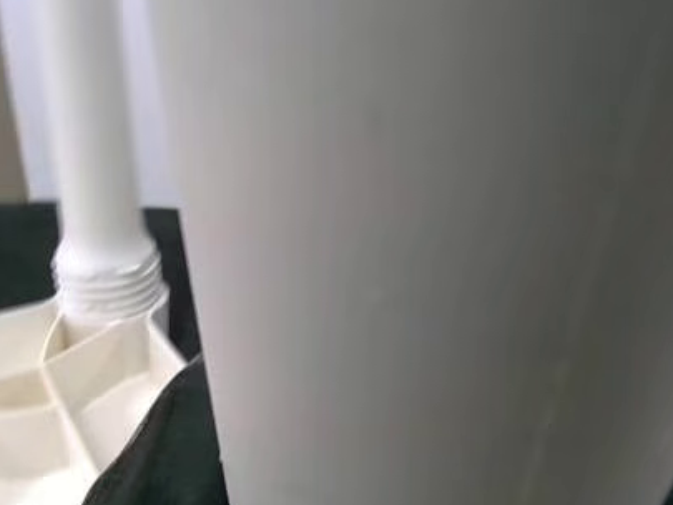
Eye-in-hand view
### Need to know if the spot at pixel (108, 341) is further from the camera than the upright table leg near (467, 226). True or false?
True

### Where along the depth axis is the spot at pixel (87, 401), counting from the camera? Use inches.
I'd estimate 14.5 in.

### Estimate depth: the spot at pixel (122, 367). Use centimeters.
Estimated at 38.6 cm.

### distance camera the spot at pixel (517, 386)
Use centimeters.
Depth: 5.2 cm.

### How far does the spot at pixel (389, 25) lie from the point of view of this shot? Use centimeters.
That's 4.1 cm.

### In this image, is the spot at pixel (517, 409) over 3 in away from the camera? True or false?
False

